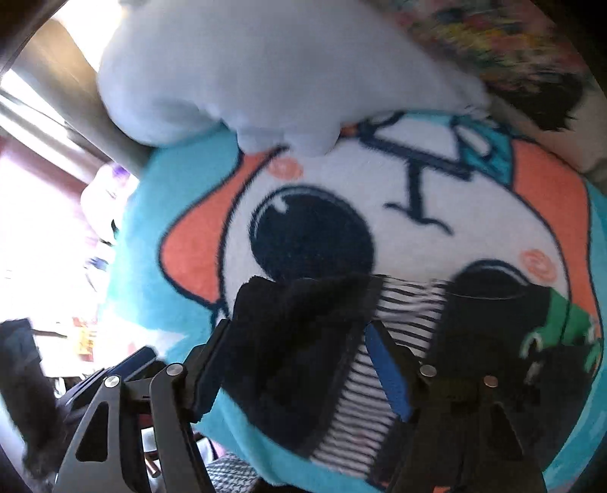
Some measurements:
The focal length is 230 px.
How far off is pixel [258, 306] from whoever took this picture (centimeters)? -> 14.0 cm, roughly.
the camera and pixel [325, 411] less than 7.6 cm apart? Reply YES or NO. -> NO
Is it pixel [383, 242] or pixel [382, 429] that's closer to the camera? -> That would be pixel [382, 429].
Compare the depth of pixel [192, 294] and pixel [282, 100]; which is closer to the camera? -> Pixel [282, 100] is the nearer one.
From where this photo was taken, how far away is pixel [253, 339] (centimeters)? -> It's about 13.4 cm away.
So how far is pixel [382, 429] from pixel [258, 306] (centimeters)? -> It's about 11.3 cm.
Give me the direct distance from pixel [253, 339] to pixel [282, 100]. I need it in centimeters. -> Straight line: 17.4 cm.
